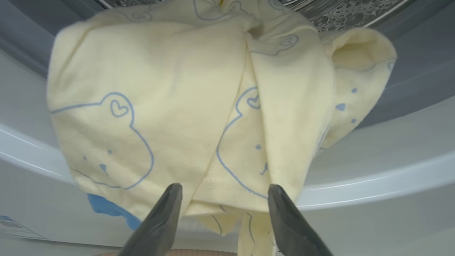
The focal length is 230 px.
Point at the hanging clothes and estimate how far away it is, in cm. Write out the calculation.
Position in the image: (189, 117)
Edge pixels: (64, 28), (306, 175)
Apparent size = √((306 − 64)² + (175 − 28)²) = 283 px
Real size ≈ 15.0 cm
Distance = focal length × real size ÷ apparent size = 230 × 15.0 ÷ 283 = 12.2 cm
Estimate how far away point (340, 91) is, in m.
0.132
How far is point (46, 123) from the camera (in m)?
0.159
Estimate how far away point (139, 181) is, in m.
0.142
